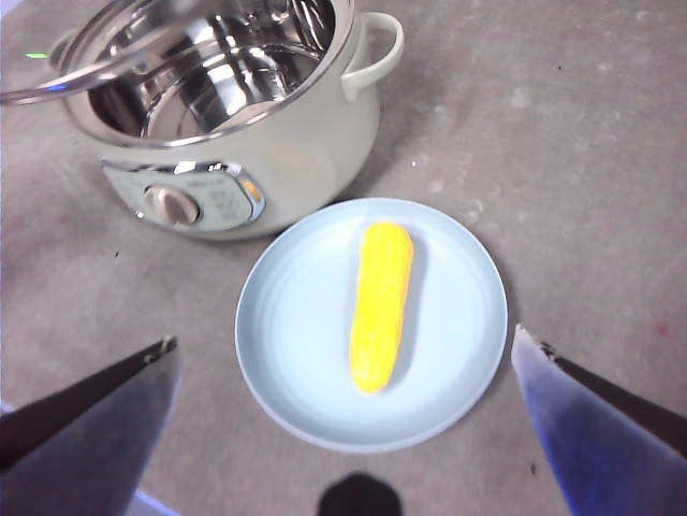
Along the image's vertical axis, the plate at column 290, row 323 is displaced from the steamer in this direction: down.
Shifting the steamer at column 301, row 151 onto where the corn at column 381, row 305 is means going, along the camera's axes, 5.8 cm to the right, 11.2 cm down and 1.6 cm back.
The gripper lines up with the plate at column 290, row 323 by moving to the left.
